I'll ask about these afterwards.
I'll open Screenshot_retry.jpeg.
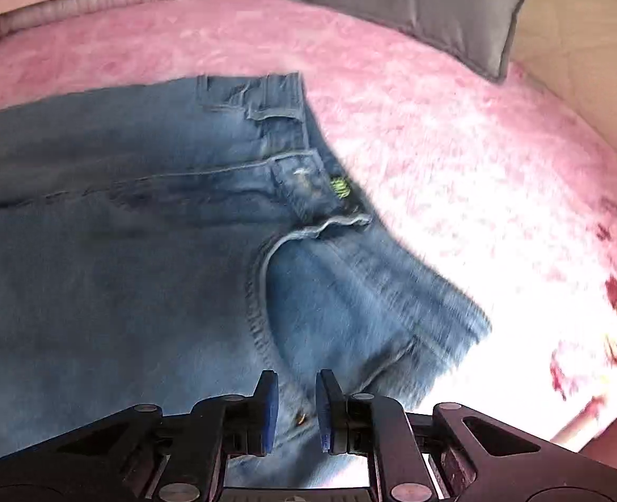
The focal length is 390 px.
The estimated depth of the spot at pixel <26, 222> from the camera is 0.220 meters.
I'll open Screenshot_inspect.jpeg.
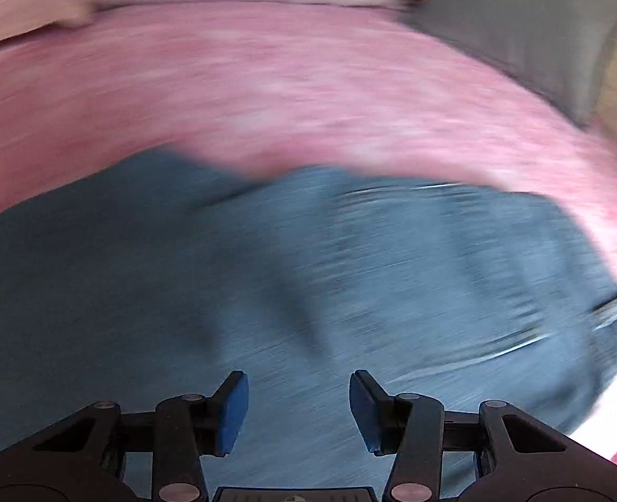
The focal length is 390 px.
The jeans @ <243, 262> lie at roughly 0.208 meters from the camera.
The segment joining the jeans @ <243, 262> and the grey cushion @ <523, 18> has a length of 0.737 meters.
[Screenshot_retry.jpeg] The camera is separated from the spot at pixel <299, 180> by 0.285 meters.
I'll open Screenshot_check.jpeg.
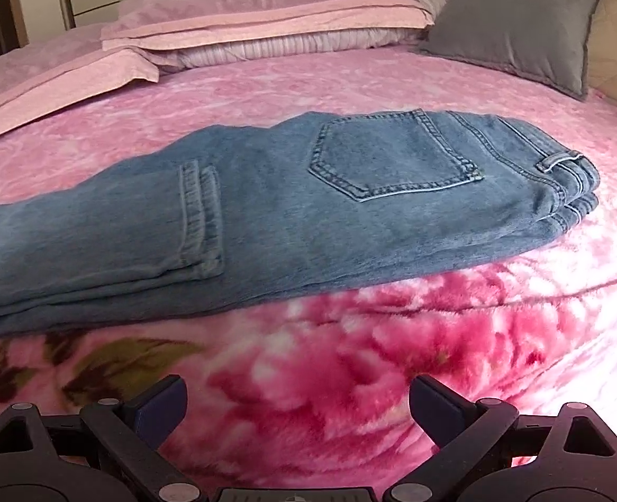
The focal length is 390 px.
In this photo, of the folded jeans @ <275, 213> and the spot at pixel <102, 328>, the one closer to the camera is the spot at pixel <102, 328>.
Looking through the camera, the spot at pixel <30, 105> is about 0.650 meters away.
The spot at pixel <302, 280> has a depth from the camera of 0.230 meters.
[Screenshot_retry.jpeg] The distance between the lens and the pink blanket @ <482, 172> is 0.364 meters.
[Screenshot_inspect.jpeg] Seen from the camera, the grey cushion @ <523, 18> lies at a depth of 0.579 meters.
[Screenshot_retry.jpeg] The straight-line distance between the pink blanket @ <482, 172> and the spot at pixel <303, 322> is 0.262 meters.
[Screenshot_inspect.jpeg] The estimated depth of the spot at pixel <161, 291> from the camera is 0.197 meters.
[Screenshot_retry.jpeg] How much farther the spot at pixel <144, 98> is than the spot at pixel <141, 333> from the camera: 0.174 meters.
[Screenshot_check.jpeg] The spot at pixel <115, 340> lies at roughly 0.208 meters from the camera.
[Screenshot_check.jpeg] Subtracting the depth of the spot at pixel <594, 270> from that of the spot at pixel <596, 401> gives -0.048 meters.
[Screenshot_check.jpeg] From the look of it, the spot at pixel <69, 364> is 0.195 meters from the camera.
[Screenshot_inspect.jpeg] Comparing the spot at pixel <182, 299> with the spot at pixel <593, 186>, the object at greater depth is the spot at pixel <593, 186>.
